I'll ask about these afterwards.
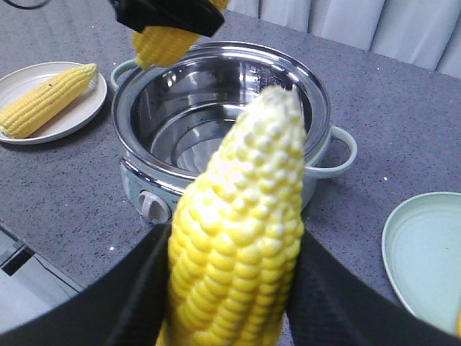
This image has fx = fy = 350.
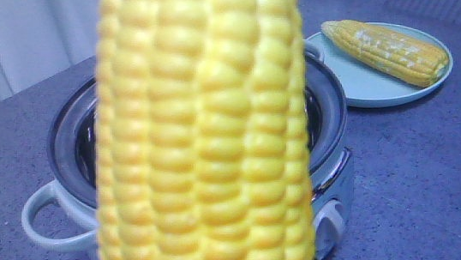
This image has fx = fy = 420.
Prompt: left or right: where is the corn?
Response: right

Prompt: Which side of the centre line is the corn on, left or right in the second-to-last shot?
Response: left

